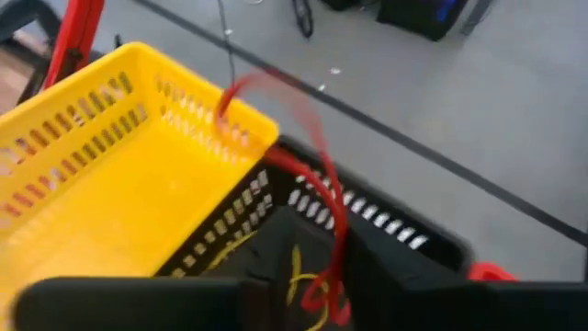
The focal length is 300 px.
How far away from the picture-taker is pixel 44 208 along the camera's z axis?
0.178 meters

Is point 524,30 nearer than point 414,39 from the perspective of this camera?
No

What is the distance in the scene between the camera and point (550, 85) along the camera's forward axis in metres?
1.813

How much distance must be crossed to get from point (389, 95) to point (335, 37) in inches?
21.54

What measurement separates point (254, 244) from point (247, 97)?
1.543m

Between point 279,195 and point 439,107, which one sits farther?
point 439,107

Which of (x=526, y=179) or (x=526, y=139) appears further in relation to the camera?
(x=526, y=139)

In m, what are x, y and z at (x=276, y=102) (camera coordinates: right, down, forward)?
(-0.082, -0.333, 1.547)

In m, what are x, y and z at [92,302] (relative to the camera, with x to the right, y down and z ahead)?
(-0.024, 0.016, 0.035)

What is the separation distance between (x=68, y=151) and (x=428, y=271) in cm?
20.0

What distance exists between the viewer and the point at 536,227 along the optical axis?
1297 millimetres

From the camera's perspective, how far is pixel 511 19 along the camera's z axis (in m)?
2.165

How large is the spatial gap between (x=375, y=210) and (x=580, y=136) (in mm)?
2118

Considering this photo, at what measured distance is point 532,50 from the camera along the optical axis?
6.551ft

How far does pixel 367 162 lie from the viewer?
1404 mm

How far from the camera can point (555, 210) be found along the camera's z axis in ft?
4.443

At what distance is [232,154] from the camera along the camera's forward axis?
19.1 cm
